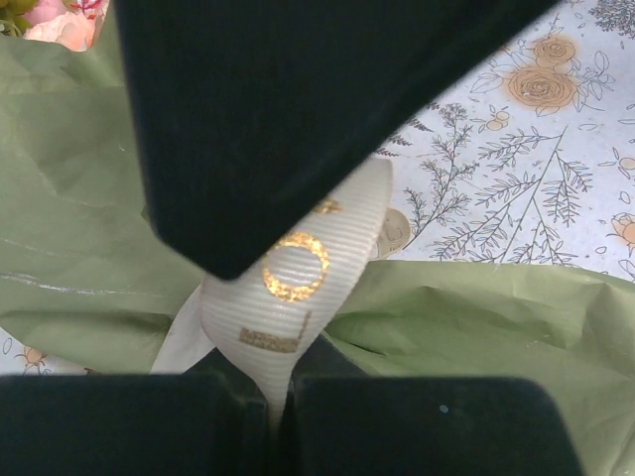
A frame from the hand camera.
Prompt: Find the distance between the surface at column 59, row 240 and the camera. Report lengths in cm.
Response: ~15.0 centimetres

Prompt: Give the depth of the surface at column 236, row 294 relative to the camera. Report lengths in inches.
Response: ~2.8 inches

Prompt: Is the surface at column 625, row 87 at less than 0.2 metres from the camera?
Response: nope

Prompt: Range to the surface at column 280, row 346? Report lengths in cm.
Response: ~7.3 centimetres

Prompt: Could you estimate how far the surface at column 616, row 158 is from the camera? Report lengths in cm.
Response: ~26.3 centimetres

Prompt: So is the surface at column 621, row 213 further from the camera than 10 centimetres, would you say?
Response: yep

